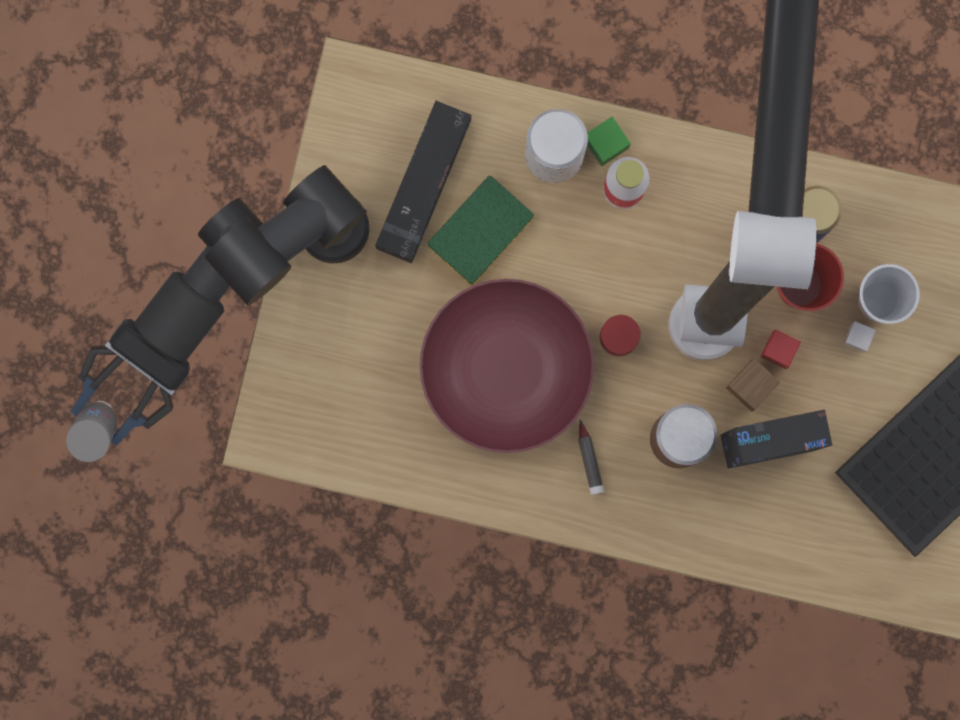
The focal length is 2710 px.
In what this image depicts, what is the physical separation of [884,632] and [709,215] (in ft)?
3.602

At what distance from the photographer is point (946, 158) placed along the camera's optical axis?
4002 mm

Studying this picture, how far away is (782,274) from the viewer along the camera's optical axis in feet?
7.661

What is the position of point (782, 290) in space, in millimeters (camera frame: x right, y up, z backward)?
(342, 78, -3058)

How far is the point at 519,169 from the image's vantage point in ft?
10.076

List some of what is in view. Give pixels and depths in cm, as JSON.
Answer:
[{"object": "block", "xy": [752, 385], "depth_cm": 301.3}, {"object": "cube", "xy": [859, 337], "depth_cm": 303.2}]

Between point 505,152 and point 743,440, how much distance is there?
452 mm

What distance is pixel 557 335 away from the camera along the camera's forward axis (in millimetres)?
3044

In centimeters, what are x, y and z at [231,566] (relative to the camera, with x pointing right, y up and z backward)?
(-36.3, -30.2, -395.7)

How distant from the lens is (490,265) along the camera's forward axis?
3.051 m

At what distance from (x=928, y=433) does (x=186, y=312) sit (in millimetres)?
838

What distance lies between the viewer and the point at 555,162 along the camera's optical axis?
2.949 metres

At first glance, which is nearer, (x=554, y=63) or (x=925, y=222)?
(x=925, y=222)

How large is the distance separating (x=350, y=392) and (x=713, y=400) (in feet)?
1.343

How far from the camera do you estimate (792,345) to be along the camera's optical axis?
302.5cm

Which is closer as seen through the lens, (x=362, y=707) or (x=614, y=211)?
(x=614, y=211)

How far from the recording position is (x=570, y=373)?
3.038 m
